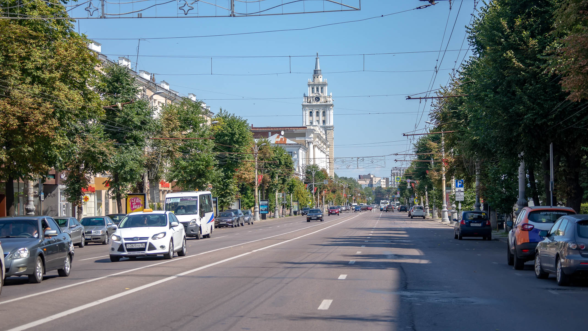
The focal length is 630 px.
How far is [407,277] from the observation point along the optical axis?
15.2m

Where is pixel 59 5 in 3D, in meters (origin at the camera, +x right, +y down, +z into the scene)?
(-9.99, -6.79, 27.00)

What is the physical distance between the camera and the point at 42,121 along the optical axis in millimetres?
28015

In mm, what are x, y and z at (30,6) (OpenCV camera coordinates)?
(-12816, -7730, 30840)

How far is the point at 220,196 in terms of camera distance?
72.9m

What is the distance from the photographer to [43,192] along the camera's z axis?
163 feet

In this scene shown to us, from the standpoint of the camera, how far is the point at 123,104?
47.0 m

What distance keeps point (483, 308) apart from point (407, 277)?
4780 mm

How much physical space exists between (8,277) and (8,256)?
250 centimetres

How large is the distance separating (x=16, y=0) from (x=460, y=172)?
114ft

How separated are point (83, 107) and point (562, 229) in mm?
26615

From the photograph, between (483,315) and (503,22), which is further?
(503,22)

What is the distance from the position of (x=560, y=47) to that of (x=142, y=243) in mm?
14482

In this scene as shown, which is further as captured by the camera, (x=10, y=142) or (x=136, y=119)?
(x=136, y=119)

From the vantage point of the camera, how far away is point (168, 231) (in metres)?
20.2

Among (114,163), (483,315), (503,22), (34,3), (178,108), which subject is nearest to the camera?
(483,315)

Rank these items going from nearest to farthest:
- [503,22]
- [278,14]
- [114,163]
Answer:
[278,14]
[503,22]
[114,163]

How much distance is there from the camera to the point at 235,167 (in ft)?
244

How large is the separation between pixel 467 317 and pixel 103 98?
37801 mm

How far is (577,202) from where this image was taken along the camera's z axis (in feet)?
93.7

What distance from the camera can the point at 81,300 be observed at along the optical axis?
11172 millimetres

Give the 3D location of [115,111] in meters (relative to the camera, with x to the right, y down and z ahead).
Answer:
(-13.12, -3.96, 46.65)

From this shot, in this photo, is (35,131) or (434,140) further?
(434,140)
